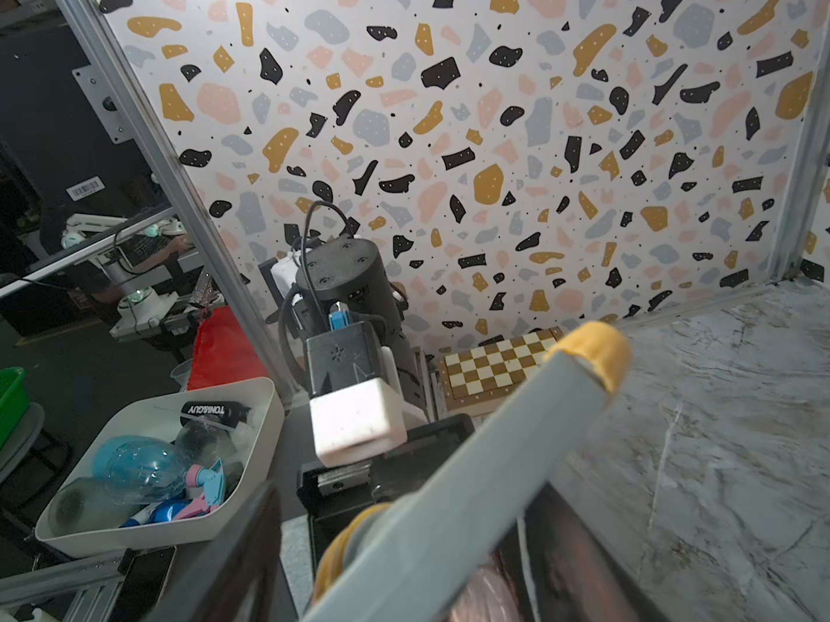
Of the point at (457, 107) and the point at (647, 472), the point at (457, 107) is higher.
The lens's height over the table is 0.555 meters.
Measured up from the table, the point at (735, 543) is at 0.000 meters.
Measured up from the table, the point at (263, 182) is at 0.393 meters.
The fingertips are 0.464 meters off the table.
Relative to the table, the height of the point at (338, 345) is 0.455 meters.
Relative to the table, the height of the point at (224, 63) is 0.558 meters.
